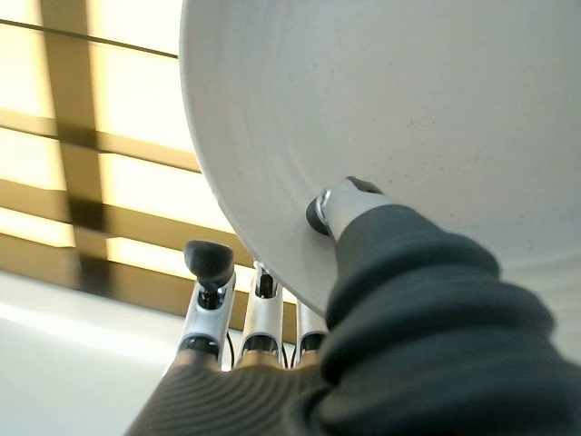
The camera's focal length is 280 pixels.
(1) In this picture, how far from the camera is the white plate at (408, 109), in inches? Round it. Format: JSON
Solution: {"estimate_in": 6}
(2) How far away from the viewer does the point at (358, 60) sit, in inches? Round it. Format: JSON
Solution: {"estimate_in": 5}
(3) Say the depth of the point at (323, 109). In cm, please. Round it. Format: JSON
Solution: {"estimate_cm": 14}
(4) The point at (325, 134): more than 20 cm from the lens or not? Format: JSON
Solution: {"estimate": false}
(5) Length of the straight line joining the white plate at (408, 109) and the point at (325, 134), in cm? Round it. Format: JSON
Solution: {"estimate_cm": 4}
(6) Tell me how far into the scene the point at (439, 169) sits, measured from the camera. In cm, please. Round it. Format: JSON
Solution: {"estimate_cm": 14}
